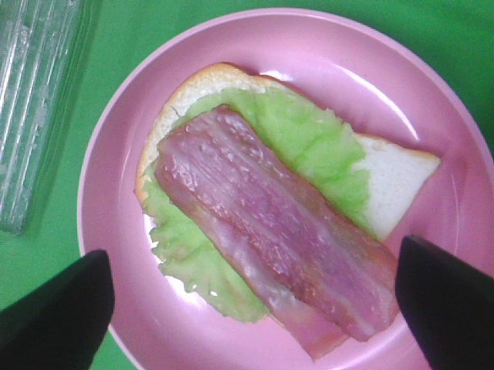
[request] Left or right of the claw is the bread slice @ (x=398, y=169)?
[reply] Right
[request] Euclidean distance, fingertips → the bacon strip @ (x=259, y=212)?
[reply] ~2.7 inches
[request] Hand frame: the bread slice @ (x=398, y=169)'s up/down offset from the tool axis?
[reply] Up by 0.3 inches
[request] How far is it, along the gripper's heading, from the fingertips to the bread slice @ (x=398, y=169)?
[reply] ~2.6 inches
